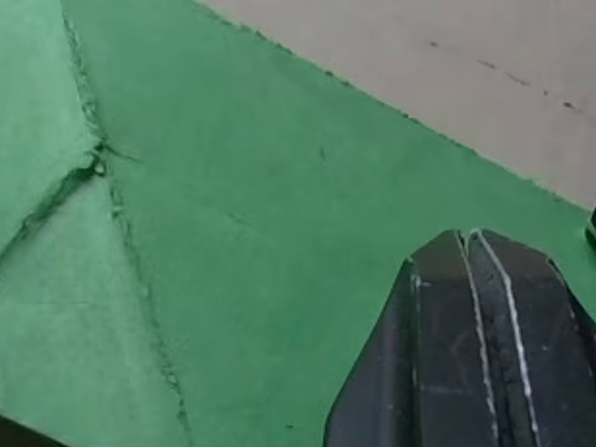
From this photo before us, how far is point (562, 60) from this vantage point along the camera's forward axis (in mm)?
140

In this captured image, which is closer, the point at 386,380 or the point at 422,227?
the point at 386,380

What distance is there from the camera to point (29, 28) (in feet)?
0.370

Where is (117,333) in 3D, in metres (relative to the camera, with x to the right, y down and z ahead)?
(-0.020, 0.012, 0.090)

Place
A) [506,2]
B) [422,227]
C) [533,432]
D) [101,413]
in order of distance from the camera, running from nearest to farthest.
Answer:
[533,432], [101,413], [422,227], [506,2]

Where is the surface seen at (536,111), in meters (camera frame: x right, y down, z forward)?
(0.043, -0.020, 0.133)

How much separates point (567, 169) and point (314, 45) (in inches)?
1.93

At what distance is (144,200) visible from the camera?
0.100m

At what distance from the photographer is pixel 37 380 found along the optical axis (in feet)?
0.289

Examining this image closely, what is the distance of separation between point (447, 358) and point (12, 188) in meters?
0.060

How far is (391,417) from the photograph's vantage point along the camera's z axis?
62 mm

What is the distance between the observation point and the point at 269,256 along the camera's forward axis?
3.93 inches

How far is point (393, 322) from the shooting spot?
0.239 feet

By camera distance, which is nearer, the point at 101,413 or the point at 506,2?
the point at 101,413

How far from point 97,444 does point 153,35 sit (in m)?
0.060

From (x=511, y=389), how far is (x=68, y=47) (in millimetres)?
79

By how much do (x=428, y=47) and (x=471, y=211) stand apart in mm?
39

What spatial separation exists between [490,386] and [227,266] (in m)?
0.043

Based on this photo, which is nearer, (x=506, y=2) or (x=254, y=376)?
(x=254, y=376)

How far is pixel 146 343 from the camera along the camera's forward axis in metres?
0.090

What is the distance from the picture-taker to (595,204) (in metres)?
0.124

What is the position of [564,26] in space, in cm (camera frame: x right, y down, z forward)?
(5.3, -3.9, 14.5)

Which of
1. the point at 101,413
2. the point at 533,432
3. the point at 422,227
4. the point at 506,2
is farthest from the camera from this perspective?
the point at 506,2
